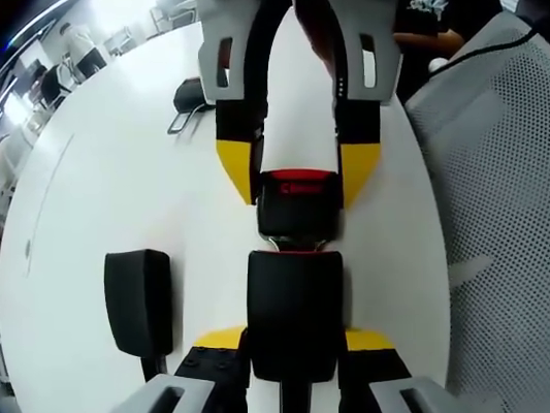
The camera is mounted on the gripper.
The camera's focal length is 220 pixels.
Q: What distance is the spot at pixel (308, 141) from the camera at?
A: Around 6.9 in.
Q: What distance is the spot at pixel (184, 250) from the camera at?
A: Around 5.8 in.
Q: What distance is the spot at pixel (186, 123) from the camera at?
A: Around 7.7 in.
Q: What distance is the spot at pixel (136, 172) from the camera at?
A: Around 7.4 in.
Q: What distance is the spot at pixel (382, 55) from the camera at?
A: Around 2.9 in.
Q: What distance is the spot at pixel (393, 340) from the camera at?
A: Around 4.1 in.
